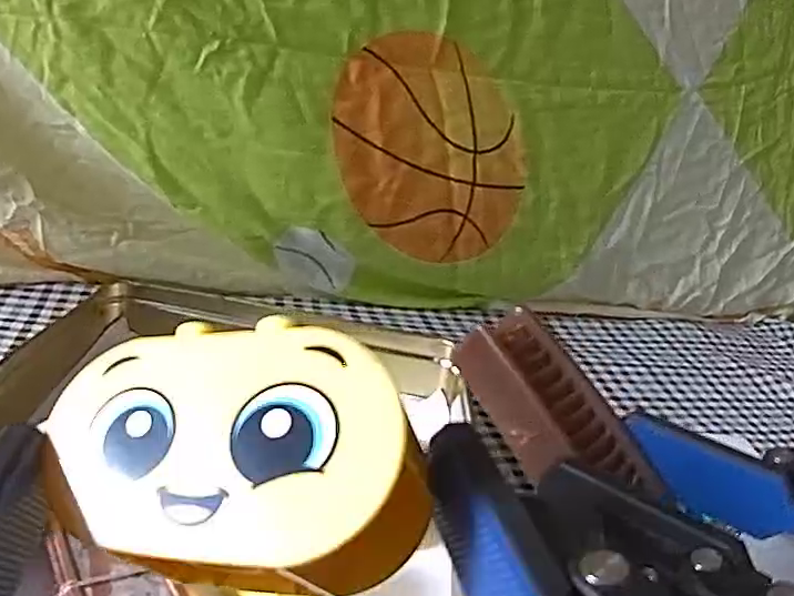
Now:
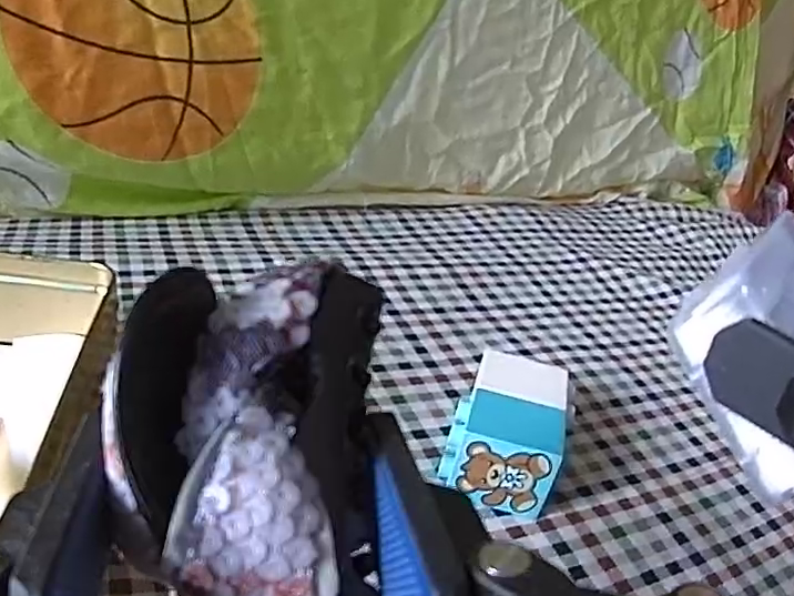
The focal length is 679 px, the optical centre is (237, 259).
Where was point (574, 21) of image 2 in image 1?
[744, 168]
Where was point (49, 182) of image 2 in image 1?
[337, 270]
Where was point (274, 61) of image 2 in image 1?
[532, 190]
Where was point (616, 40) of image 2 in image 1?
[773, 184]
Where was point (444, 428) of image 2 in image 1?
hidden
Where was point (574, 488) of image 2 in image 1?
hidden
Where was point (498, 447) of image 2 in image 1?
hidden
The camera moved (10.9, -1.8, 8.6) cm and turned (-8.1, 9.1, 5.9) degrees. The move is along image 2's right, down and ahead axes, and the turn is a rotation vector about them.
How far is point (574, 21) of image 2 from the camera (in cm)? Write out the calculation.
In image 1: (744, 168)
Lens distortion: too large to triangulate
Depth by eye ~ 44.8 cm
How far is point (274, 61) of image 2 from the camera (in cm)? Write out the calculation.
In image 1: (532, 190)
Lens distortion: too large to triangulate
Depth by eye ~ 39.4 cm
